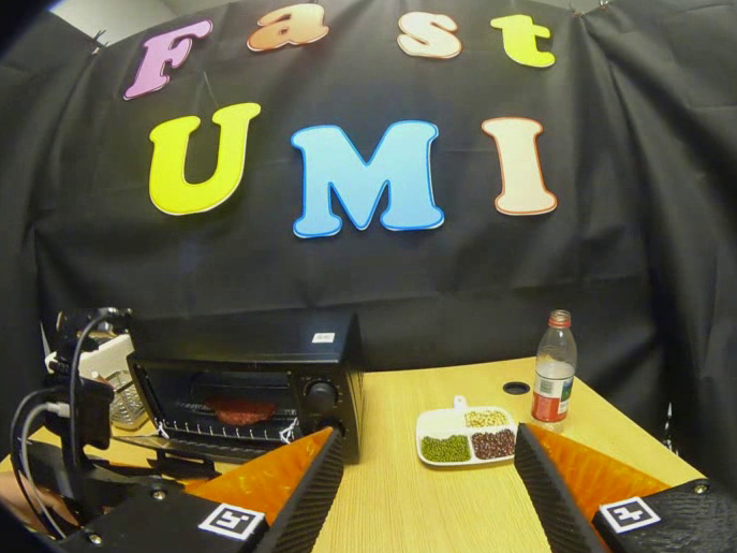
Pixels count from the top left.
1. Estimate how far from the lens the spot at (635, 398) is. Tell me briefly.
Close to 64.9 centimetres.
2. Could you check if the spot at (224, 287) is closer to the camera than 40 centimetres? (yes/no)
no
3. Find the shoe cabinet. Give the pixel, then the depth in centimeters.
I don't see any shoe cabinet in this image.
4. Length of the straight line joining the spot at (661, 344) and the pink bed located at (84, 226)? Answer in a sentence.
There isn't a pink bed in this view.
